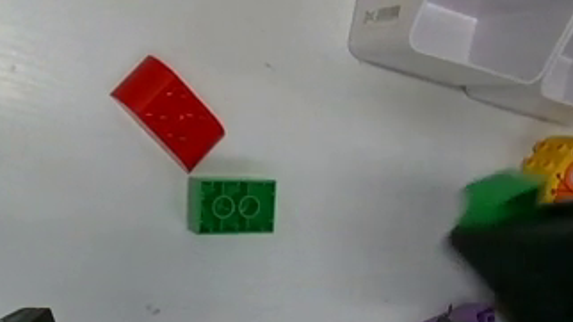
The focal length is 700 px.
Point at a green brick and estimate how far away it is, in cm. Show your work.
Position in the image: (225, 205)
Opposite edges: (189, 205), (274, 205)
Size in the image = 274 - 189 = 85 px
Real size ≈ 5.1 cm
Depth = focal length * real size / size in the image = 700 * 5.1 / 85 = 42.0 cm
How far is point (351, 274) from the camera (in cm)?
46.7
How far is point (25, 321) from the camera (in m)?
0.136
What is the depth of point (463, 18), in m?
0.456
